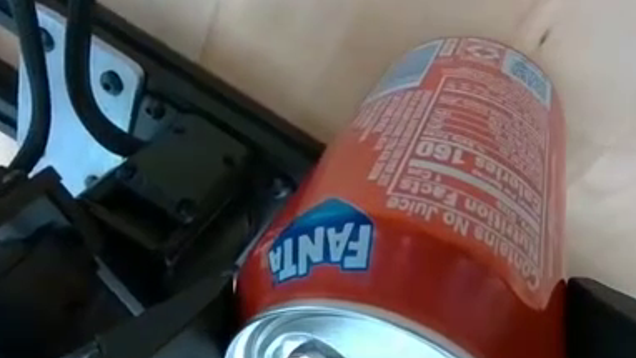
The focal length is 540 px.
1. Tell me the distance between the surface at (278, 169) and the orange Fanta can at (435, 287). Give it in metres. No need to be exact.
The surface at (278, 169) and the orange Fanta can at (435, 287) sit about 0.12 metres from each other.
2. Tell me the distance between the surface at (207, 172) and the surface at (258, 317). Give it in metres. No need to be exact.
The surface at (207, 172) and the surface at (258, 317) sit about 0.10 metres from each other.
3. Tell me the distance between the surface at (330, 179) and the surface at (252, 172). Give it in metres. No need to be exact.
The surface at (330, 179) and the surface at (252, 172) sit about 0.09 metres from each other.
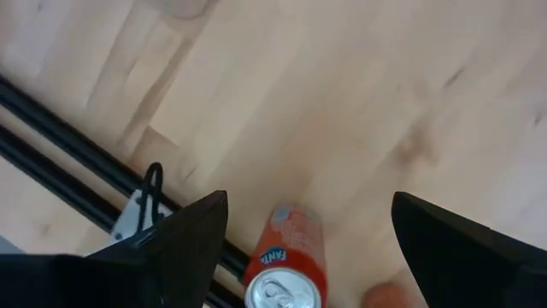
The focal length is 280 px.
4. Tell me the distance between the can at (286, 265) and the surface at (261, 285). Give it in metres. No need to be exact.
The can at (286, 265) and the surface at (261, 285) sit about 0.02 metres from each other.
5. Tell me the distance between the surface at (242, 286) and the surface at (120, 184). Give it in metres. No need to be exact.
The surface at (242, 286) and the surface at (120, 184) sit about 0.19 metres from each other.
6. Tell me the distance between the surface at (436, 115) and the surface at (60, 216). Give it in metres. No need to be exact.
The surface at (436, 115) and the surface at (60, 216) sit about 0.47 metres from each other.
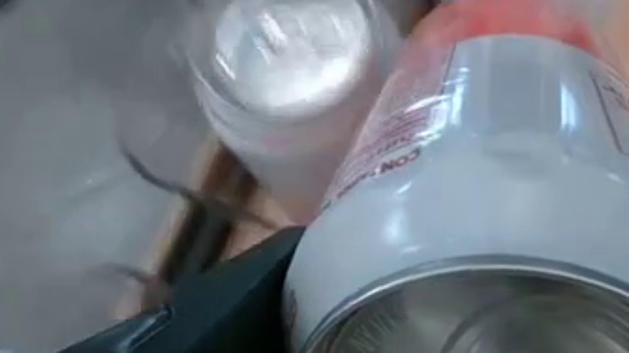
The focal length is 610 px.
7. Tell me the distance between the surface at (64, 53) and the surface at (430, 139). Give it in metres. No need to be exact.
The surface at (64, 53) and the surface at (430, 139) sit about 1.52 metres from each other.
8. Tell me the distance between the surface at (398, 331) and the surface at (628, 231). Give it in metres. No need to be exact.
The surface at (398, 331) and the surface at (628, 231) sit about 0.03 metres from each other.
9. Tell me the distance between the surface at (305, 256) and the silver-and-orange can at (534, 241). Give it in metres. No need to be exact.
The surface at (305, 256) and the silver-and-orange can at (534, 241) sit about 0.03 metres from each other.
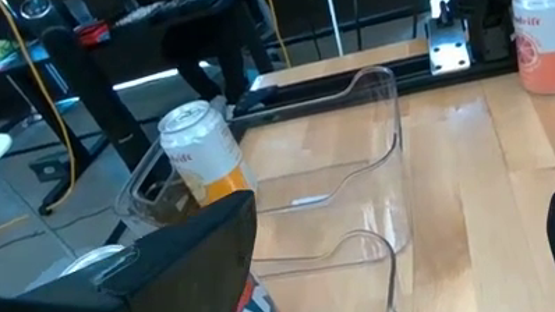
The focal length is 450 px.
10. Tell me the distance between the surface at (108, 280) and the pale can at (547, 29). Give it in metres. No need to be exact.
The surface at (108, 280) and the pale can at (547, 29) sit about 0.49 metres from each other.
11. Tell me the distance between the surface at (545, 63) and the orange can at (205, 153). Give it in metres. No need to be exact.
The surface at (545, 63) and the orange can at (205, 153) sit about 0.37 metres from each other.
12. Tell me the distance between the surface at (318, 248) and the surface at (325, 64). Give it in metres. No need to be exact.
The surface at (318, 248) and the surface at (325, 64) sit about 0.41 metres from each other.
